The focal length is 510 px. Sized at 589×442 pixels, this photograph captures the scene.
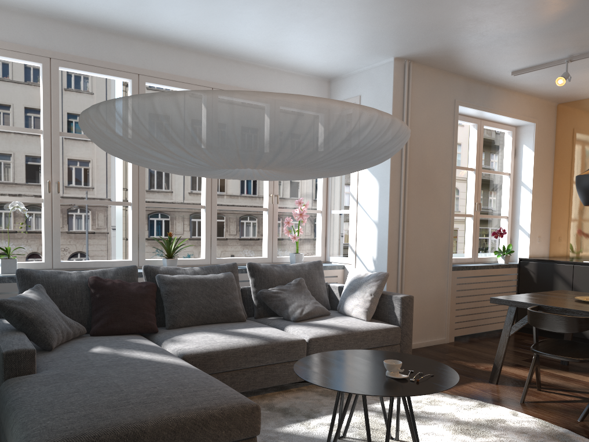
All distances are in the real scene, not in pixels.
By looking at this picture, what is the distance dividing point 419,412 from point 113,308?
2.18 meters

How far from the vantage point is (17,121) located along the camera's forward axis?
53353 millimetres

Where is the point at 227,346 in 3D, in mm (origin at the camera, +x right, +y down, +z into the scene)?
(-438, 822, 3315)

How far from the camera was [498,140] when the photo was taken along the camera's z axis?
51.1m

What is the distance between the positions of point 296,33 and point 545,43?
2111 mm

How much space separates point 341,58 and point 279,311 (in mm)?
2465

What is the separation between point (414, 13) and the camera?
3898 millimetres

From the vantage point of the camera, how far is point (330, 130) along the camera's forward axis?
1.84 meters

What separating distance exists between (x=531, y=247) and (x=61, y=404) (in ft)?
18.7

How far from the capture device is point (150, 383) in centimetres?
241

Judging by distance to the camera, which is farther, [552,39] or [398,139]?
[552,39]

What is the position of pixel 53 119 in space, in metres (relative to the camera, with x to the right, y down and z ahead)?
(-1.89, -0.79, 4.09)

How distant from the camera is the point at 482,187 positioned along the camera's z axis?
50041mm

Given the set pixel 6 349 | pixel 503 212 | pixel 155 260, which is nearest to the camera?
pixel 6 349

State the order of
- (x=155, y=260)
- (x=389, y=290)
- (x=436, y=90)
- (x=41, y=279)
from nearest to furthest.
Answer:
1. (x=41, y=279)
2. (x=155, y=260)
3. (x=389, y=290)
4. (x=436, y=90)

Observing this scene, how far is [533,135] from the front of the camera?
623 cm

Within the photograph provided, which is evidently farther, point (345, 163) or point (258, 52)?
point (258, 52)

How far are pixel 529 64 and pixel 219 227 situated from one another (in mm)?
49790

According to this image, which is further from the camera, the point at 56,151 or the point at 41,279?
the point at 56,151

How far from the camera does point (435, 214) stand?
525 centimetres

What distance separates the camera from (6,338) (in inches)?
110

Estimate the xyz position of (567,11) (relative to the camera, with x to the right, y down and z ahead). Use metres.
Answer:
(1.97, -1.50, 3.81)

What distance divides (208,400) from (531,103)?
5528 millimetres
